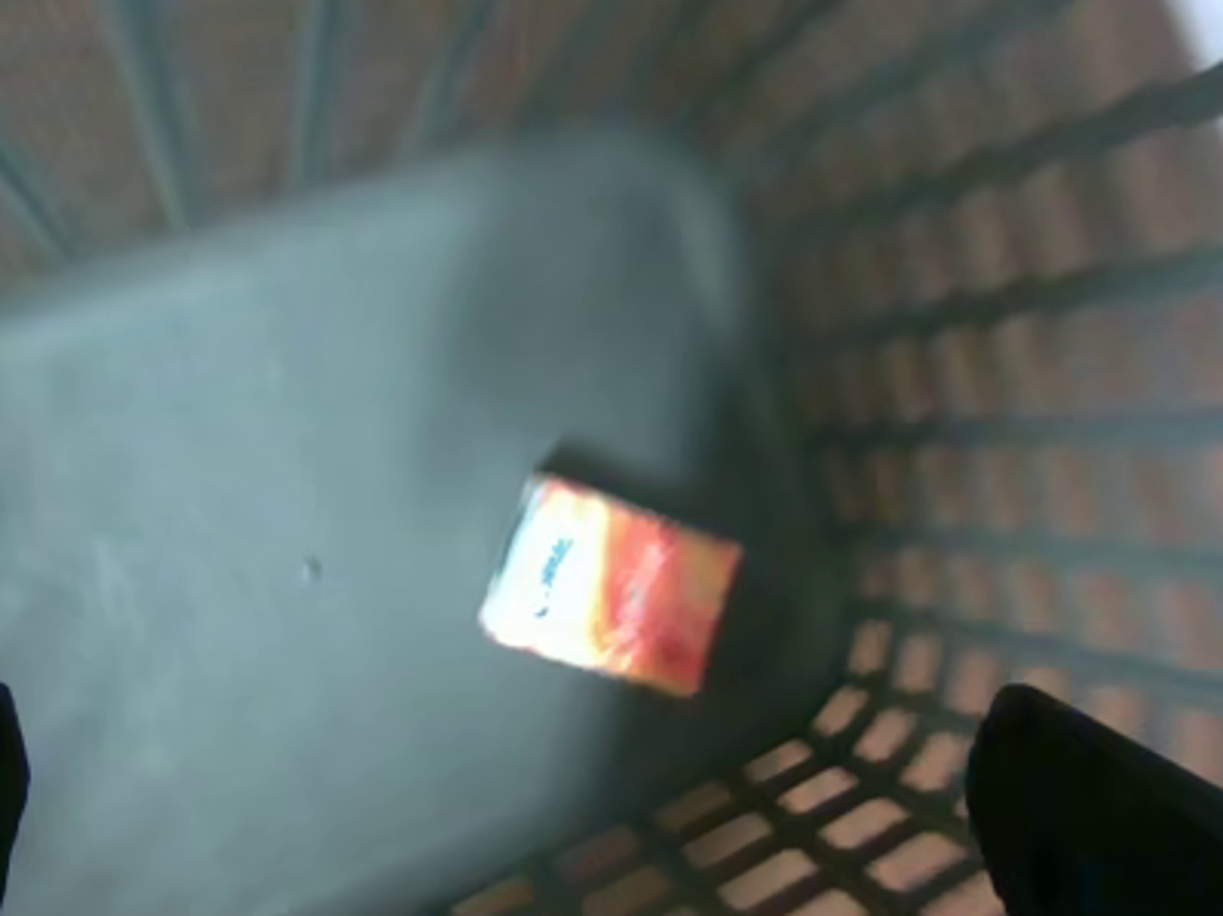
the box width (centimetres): 5
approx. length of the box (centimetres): 7
